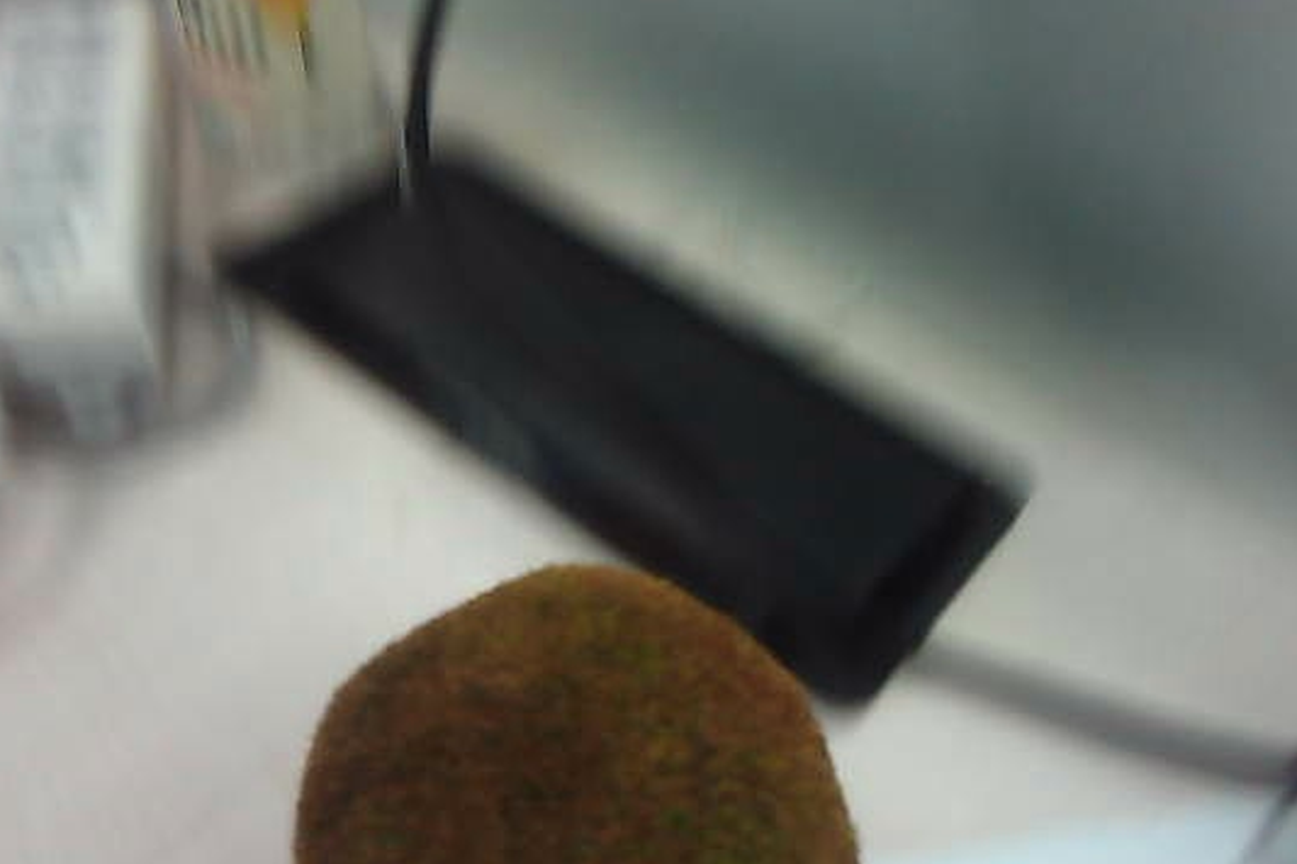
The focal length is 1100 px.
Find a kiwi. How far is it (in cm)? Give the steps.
Location: (577, 848)
Endpoints: (298, 834), (852, 834)
Size in pixels = 852 - 298 = 554 px
True size ≈ 5.1 cm
Depth = focal length * true size / size in pixels = 1100 * 5.1 / 554 = 10.1 cm
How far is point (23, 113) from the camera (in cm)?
35.1
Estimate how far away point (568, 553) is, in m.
0.322
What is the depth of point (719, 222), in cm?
42.7
